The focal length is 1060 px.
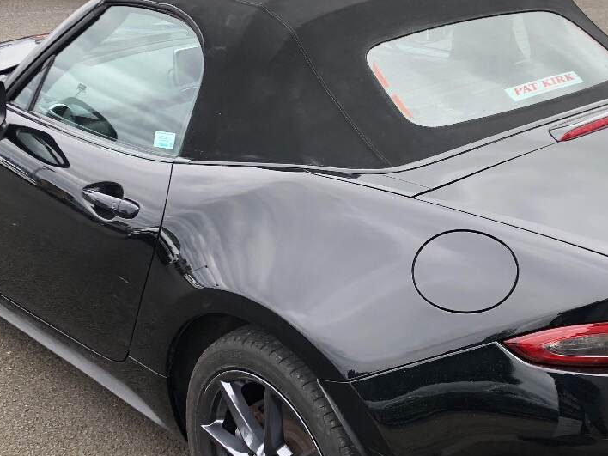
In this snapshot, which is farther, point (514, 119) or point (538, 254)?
point (514, 119)

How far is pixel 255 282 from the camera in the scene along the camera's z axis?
7.68 feet

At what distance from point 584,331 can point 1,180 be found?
6.70 feet

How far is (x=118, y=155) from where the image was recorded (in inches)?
115

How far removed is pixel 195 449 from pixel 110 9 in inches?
53.4

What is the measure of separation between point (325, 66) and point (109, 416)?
147 cm

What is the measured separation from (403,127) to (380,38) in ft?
1.07

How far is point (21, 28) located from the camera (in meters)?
9.84

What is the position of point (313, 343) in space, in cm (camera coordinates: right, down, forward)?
(2, 24, 219)

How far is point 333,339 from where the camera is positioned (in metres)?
2.16

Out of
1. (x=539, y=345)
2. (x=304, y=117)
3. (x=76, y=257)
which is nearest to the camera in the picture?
(x=539, y=345)

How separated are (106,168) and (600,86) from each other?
1406mm

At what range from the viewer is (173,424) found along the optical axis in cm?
287

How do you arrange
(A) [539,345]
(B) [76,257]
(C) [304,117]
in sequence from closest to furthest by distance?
1. (A) [539,345]
2. (C) [304,117]
3. (B) [76,257]

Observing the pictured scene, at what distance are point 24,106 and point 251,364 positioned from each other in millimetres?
1445

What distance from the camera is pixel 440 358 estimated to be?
2.05 m

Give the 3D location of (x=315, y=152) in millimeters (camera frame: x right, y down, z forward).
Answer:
(28, -178, 2476)

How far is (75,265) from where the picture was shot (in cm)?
301

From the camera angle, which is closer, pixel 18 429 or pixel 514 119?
pixel 514 119

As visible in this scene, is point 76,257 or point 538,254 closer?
point 538,254

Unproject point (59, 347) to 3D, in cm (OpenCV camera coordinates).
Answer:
(-74, 36, 327)

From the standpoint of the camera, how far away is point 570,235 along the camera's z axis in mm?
2107

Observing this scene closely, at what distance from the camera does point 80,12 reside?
3324 mm
